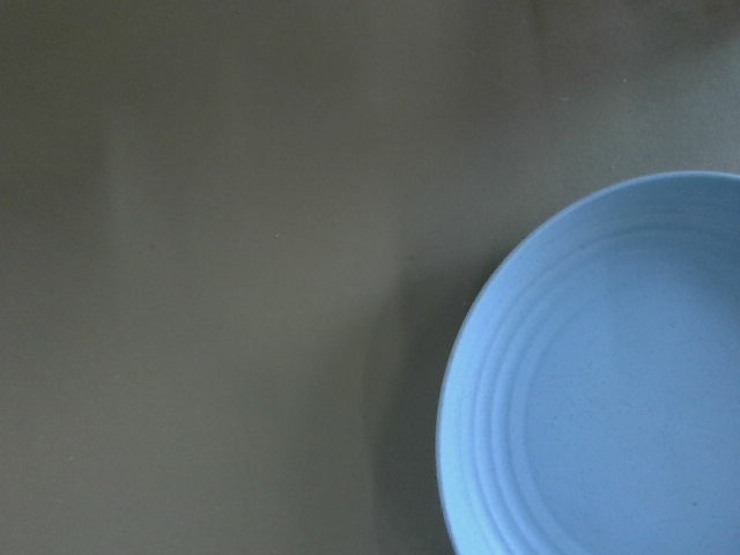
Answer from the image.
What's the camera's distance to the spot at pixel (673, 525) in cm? 24.5
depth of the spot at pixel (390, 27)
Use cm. 25.2
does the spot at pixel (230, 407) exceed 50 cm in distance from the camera No
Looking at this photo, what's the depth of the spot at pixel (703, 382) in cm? 25.0
